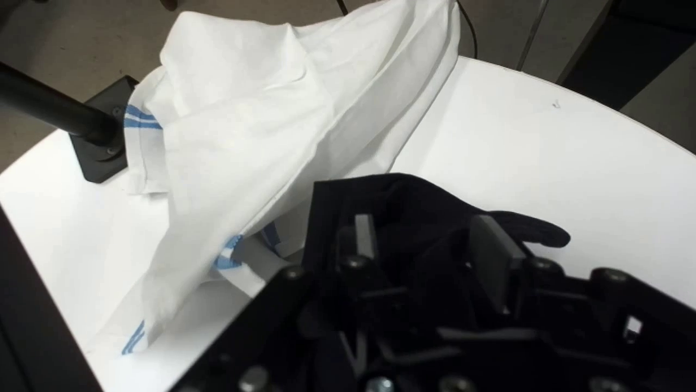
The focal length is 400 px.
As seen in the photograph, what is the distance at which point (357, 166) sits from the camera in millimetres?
329

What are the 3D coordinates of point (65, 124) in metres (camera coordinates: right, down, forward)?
(-0.248, -0.063, 0.351)

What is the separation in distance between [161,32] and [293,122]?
4.047 feet

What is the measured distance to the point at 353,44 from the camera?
0.321m

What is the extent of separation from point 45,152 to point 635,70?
26.22 inches

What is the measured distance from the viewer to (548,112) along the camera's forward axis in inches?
12.42

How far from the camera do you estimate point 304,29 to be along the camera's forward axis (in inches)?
14.61

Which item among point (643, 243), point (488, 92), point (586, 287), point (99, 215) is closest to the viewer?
point (586, 287)

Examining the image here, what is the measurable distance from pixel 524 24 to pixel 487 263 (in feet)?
3.852

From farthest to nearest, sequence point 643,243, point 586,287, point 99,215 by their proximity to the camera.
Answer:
point 99,215 → point 643,243 → point 586,287

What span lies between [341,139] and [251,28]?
0.150 metres

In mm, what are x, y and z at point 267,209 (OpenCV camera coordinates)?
(-54, 9, 271)

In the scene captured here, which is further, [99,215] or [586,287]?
[99,215]

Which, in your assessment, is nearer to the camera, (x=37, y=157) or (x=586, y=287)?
(x=586, y=287)

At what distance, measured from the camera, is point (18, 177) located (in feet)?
1.363

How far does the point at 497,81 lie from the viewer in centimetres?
33.2

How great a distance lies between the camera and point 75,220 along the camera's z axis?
394 mm

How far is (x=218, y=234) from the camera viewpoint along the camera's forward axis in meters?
0.269

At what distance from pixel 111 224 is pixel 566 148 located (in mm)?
410

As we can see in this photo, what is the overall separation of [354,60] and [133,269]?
0.898 ft

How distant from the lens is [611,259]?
28.4 cm

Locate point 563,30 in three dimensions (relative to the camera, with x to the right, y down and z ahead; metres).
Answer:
(0.591, -0.455, 1.093)

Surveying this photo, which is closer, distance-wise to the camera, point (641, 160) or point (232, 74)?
point (641, 160)
